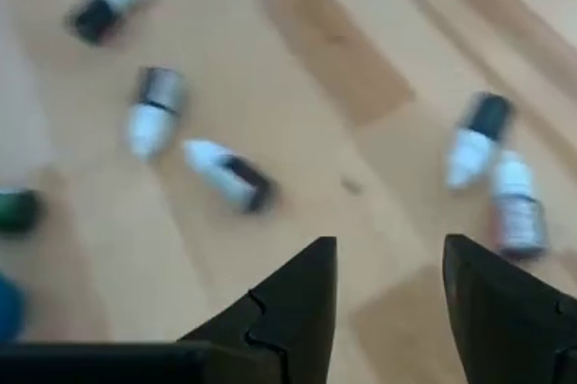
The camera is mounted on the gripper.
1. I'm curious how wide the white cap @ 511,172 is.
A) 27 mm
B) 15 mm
B) 15 mm
